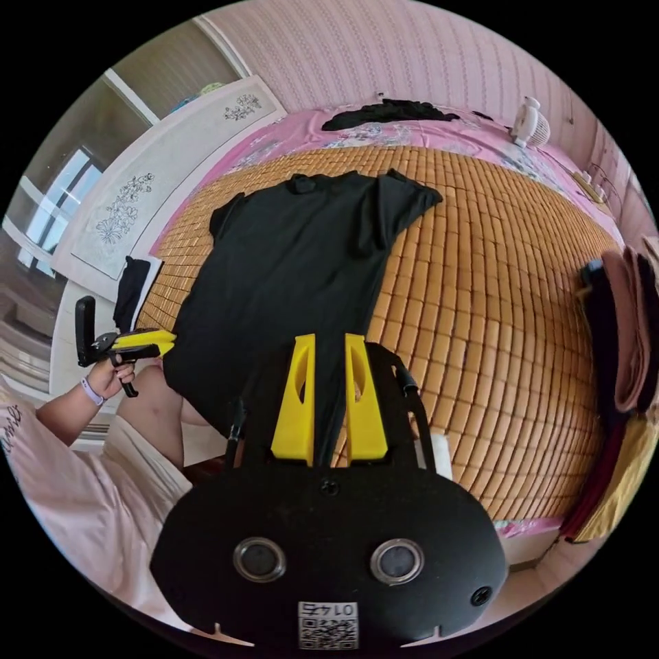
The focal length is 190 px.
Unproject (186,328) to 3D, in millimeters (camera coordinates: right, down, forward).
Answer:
(-362, -22, 417)

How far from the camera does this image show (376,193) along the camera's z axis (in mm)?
346

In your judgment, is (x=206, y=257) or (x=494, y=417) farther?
(x=206, y=257)

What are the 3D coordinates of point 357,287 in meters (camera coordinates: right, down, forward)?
(0.050, -0.081, 0.311)

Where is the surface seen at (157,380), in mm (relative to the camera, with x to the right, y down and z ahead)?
(-505, 129, 432)

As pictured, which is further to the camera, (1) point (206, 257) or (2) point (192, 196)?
(2) point (192, 196)

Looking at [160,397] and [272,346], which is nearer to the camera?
[272,346]

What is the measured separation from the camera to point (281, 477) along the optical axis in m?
0.046

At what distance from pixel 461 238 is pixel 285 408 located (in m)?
0.404

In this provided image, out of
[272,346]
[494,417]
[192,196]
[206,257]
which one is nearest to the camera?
[494,417]

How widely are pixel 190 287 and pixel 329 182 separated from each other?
1.600ft

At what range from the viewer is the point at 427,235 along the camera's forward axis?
307 mm

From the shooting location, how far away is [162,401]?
15.83 inches

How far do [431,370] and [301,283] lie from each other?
10.39 inches

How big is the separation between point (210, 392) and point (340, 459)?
289 mm

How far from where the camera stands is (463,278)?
266 millimetres

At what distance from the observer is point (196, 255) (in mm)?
522

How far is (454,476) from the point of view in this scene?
19.3cm

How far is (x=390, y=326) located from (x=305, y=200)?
15.35 inches

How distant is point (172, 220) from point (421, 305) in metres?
1.296

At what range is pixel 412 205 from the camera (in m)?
0.317

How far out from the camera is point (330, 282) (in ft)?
1.083

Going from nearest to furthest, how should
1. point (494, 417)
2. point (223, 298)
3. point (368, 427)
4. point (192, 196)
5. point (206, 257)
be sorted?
1. point (368, 427)
2. point (494, 417)
3. point (223, 298)
4. point (206, 257)
5. point (192, 196)
